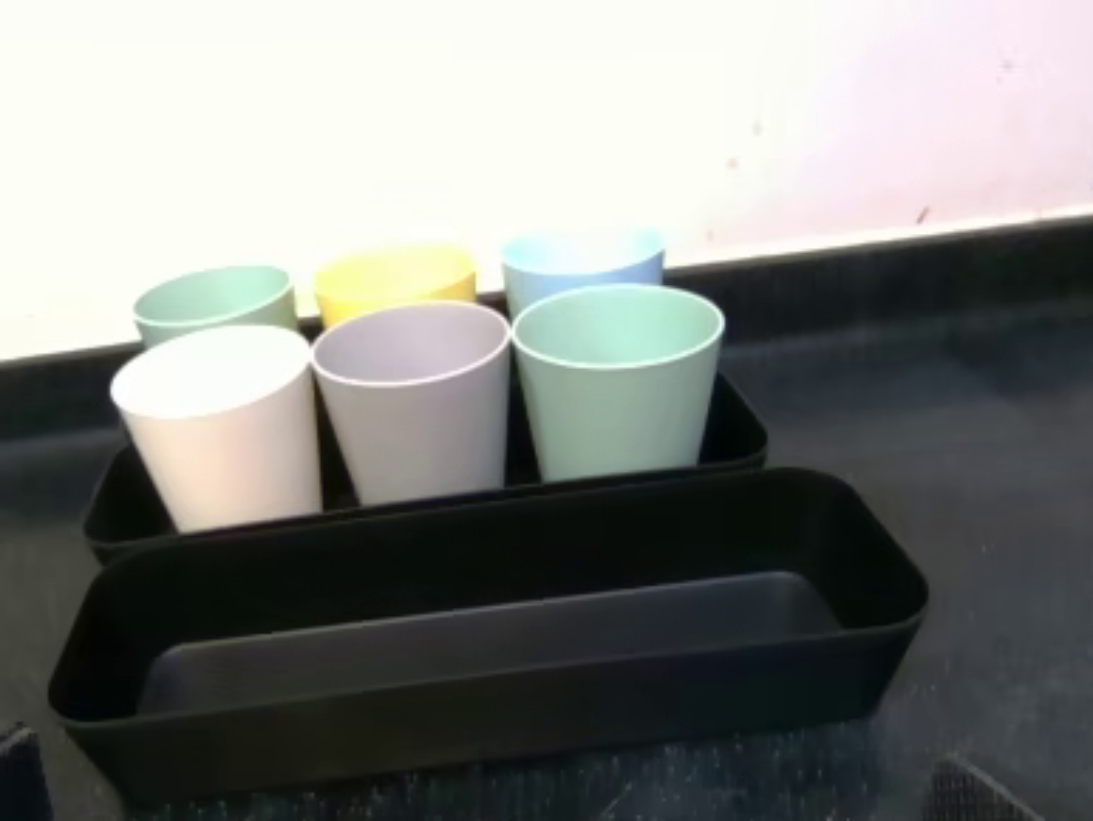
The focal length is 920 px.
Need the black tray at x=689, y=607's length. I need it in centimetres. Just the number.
26.8

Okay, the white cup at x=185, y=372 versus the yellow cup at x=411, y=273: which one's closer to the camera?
white cup

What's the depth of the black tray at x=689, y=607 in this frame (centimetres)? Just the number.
33.8

